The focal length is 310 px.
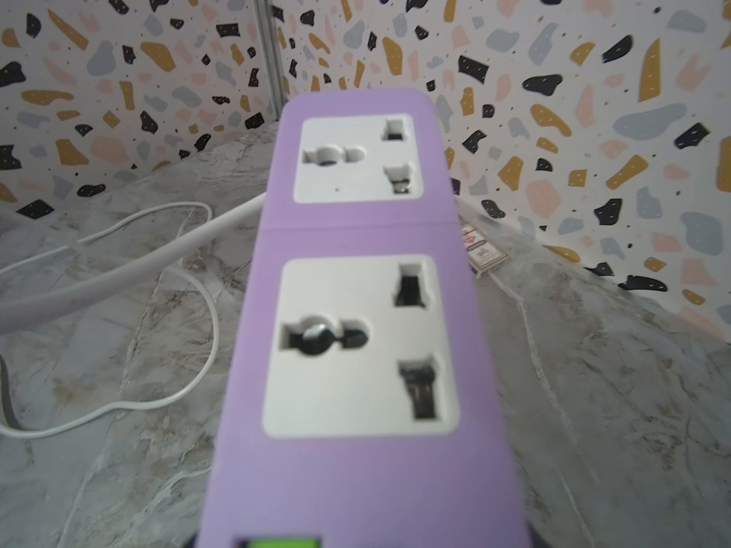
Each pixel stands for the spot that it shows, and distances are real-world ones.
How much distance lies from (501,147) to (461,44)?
0.160 meters

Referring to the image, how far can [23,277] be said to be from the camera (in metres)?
0.459

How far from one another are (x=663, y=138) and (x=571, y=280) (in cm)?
19.5

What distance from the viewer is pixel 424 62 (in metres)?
0.525

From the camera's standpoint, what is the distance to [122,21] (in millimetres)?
558

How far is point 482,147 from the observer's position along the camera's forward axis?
0.532 m

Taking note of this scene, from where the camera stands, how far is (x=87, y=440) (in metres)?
0.324

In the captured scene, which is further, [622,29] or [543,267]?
[543,267]

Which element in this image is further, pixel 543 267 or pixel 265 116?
pixel 265 116

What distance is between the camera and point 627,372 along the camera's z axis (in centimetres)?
37.7

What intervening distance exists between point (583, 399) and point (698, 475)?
110mm

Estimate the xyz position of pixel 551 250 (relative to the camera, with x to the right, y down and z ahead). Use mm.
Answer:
(324, -39, 536)

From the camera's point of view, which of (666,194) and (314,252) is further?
(666,194)

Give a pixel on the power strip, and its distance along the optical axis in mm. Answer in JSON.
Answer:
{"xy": [363, 478], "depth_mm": 46}

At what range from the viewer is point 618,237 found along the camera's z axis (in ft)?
1.494

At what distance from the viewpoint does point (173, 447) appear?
1.054 feet

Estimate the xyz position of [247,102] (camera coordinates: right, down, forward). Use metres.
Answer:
(-0.305, -0.414, 0.790)

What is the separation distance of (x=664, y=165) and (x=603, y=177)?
0.207 feet
